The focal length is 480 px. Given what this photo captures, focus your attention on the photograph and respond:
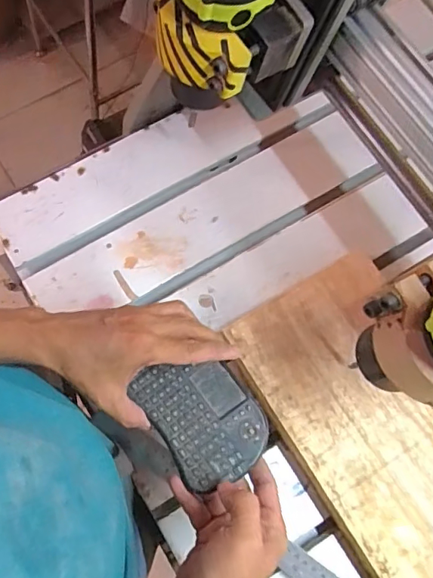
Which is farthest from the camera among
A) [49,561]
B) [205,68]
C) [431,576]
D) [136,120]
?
[136,120]

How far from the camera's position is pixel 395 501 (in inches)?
20.63

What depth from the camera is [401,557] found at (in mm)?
514

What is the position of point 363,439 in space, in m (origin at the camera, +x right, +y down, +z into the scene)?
(0.146, 0.158, 0.538)

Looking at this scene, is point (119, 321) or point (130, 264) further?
point (130, 264)

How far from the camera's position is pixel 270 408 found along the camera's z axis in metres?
0.530

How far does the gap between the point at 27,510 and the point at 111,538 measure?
0.098 meters

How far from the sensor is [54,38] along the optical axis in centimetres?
147.5

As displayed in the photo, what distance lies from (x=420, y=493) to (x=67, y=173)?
1.740 feet

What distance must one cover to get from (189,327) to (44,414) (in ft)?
0.481

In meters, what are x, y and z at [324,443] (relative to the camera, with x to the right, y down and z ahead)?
(0.106, 0.161, 0.529)

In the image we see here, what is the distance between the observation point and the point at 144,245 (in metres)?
0.581

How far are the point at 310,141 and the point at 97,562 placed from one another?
0.559 meters

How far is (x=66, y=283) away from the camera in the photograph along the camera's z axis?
552 mm

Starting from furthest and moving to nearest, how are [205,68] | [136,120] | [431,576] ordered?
[136,120] > [431,576] > [205,68]

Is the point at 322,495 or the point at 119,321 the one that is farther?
the point at 322,495

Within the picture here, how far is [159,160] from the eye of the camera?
61.3 cm

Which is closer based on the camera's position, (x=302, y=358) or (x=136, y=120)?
(x=302, y=358)

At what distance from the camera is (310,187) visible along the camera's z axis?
0.652 metres

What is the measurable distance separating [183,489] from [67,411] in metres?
0.125

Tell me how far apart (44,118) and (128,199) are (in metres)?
1.083

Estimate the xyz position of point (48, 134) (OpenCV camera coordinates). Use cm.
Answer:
(-54.9, -50.0, 149.0)

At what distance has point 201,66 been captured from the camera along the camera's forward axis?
40.5 centimetres
